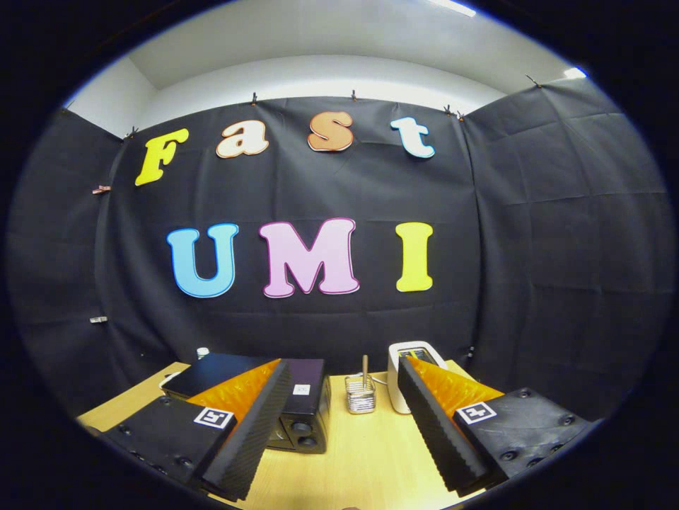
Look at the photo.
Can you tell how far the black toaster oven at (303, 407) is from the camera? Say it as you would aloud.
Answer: thirty centimetres
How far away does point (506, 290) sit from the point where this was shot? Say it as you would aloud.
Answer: eighty-four centimetres
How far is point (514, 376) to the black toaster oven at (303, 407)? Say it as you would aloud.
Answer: one hundred three centimetres
